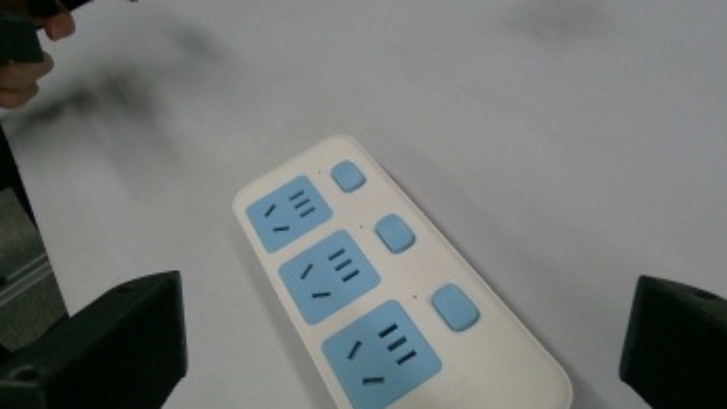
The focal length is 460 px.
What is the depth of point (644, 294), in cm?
8.6
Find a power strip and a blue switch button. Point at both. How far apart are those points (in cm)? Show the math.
Power strip: pixel (449, 389), depth ≈ 15.2 cm
Blue switch button: pixel (455, 309), depth ≈ 16.6 cm
Offset in the image plane ≈ 2.5 cm
Depth offset = 16.6 − 15.2 = 1.4 cm
Straight-line distance = √(offset in the image plane² + depth offset²) = √(2.5² + 1.4²) = 2.9 cm
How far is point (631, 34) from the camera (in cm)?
26.0
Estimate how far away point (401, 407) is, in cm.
15.3
